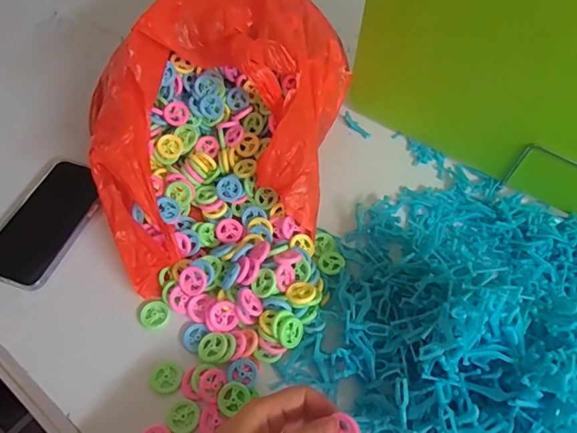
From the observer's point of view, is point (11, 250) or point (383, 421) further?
point (11, 250)

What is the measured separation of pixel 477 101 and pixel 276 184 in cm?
35.2

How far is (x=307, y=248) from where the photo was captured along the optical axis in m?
0.473

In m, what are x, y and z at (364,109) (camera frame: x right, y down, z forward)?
(0.112, -0.157, 0.615)

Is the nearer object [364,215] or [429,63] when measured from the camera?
[364,215]

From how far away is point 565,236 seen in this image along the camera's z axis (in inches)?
19.13

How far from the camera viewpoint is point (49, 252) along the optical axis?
1.524 feet

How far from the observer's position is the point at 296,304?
0.418m

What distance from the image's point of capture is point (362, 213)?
50.1 cm

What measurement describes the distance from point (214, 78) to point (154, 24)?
87 millimetres

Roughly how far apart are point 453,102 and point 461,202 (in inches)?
7.04

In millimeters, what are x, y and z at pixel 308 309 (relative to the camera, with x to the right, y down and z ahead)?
(20, 95, 427)

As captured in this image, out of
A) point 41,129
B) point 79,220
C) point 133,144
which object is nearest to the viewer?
point 133,144

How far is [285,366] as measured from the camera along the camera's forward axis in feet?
1.343

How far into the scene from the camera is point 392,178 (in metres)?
0.555

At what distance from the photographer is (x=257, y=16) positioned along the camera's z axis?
516mm

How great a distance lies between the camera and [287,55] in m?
0.479

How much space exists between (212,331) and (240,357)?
0.039m

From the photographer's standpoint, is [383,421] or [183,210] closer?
[383,421]

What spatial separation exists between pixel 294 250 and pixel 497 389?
0.222 m

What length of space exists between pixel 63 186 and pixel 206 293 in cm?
22.3

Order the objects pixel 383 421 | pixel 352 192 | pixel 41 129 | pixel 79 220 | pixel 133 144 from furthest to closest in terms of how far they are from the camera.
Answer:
pixel 41 129, pixel 352 192, pixel 79 220, pixel 133 144, pixel 383 421

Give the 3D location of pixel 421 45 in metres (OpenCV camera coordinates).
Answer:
(0.181, -0.234, 0.574)
